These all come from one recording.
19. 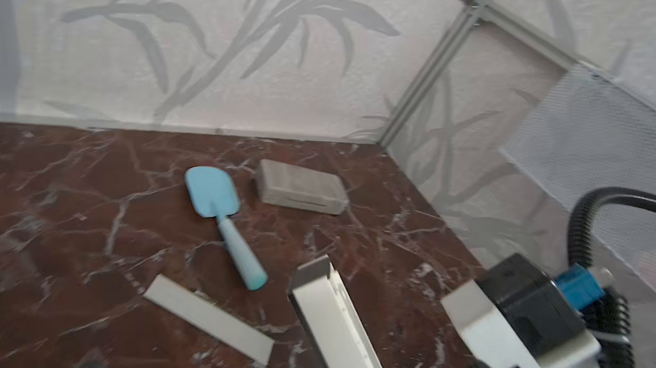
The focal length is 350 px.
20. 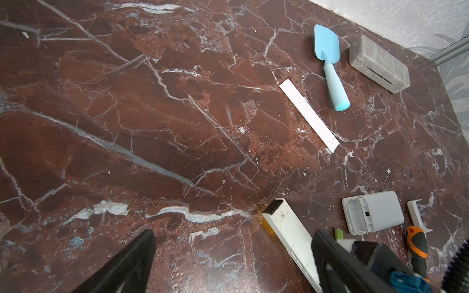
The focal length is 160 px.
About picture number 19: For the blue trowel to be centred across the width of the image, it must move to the right.
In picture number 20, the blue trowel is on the right.
